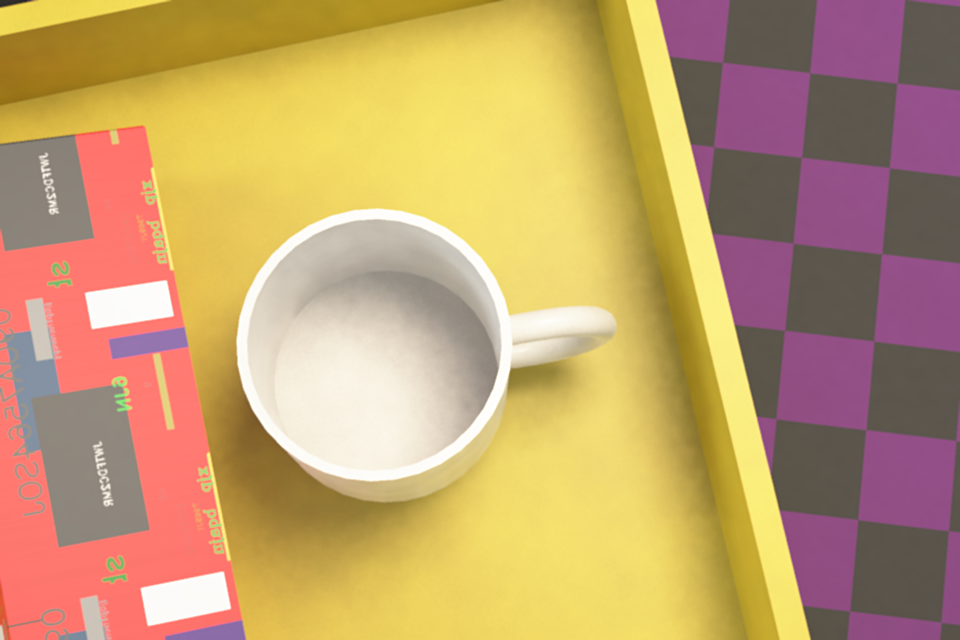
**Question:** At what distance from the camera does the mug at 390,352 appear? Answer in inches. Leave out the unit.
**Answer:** 27.6

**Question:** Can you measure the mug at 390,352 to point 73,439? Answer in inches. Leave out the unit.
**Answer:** 5.0

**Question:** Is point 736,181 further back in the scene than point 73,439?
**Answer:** Yep.

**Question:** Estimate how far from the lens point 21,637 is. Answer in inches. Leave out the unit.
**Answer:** 23.8

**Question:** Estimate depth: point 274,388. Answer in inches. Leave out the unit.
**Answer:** 27.4

